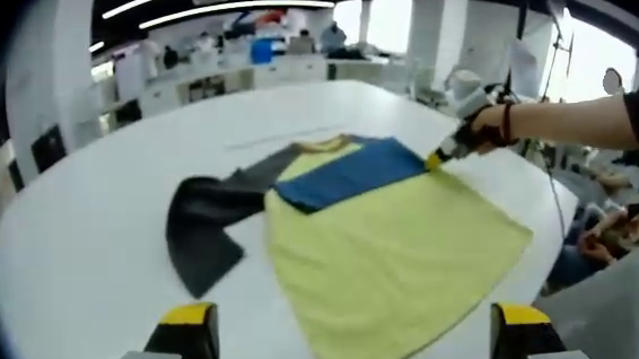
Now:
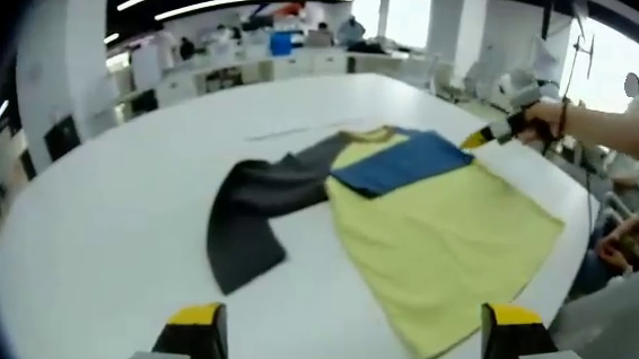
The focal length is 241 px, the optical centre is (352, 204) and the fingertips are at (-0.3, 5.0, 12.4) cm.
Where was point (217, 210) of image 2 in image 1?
[172, 223]
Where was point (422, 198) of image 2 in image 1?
[366, 211]
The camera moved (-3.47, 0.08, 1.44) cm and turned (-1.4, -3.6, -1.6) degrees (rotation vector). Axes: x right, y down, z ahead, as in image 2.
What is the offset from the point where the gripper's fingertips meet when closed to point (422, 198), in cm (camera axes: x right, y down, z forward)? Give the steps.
In image 1: (366, 211)
Lens distortion: too large to triangulate
Depth by eye ~ 34.8 cm
Right of the camera ~ 10.5 cm
Down from the camera ~ -1.0 cm
Offset = (right, down, depth) - fingertips = (10.5, -1.0, 34.8) - (-0.3, 5.0, 12.4) = (10.8, -6.0, 22.4) cm
Would closing now pinch that exact spot? no
